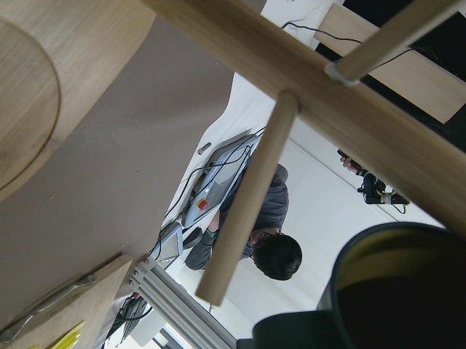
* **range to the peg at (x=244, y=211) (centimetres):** 12
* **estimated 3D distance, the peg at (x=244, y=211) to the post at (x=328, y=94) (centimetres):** 5
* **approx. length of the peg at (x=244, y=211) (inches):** 3
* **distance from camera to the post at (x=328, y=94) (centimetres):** 12
